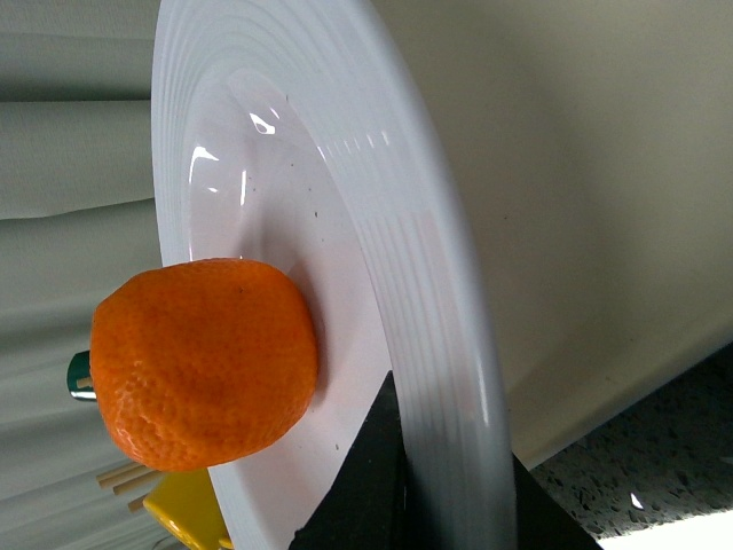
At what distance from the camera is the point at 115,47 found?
0.264m

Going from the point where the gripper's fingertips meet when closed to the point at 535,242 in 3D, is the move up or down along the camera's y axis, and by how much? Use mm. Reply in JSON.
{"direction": "up", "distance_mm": 31}

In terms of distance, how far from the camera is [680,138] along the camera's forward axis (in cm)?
7.1

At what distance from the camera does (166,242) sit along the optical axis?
9.35 inches

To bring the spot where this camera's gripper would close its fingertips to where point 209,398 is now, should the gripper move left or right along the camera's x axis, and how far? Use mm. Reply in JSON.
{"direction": "left", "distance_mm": 52}

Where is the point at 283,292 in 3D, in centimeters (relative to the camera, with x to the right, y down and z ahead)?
(-2.9, 0.4, 15.8)

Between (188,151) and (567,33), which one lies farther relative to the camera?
(188,151)

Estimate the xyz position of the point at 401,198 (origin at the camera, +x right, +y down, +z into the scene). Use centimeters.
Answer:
(0.5, -1.1, 6.0)

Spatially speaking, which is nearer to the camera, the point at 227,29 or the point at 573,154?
the point at 573,154

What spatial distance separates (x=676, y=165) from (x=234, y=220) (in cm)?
16.3

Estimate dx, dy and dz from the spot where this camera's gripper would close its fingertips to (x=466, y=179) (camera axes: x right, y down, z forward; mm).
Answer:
(18, -48, 16)

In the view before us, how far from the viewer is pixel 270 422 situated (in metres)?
0.144

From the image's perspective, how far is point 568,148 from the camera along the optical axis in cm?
8.9

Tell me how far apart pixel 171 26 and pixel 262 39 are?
0.066 meters

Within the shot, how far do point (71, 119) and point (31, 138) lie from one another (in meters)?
0.025

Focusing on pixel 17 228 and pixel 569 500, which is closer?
pixel 569 500

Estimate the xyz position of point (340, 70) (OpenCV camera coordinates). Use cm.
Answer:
(-0.4, -3.0, 6.5)

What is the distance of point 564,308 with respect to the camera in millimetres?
98

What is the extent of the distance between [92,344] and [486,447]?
122mm

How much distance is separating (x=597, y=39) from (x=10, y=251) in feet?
1.254

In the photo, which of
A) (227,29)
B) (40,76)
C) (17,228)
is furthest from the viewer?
(17,228)

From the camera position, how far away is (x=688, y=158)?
0.231ft

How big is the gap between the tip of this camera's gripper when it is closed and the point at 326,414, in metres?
0.076

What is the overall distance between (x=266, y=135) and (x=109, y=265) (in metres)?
0.285

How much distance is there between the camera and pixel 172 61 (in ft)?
0.491

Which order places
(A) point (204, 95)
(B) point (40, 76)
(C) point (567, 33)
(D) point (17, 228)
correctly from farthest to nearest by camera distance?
(D) point (17, 228)
(B) point (40, 76)
(A) point (204, 95)
(C) point (567, 33)

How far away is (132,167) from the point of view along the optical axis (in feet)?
1.023
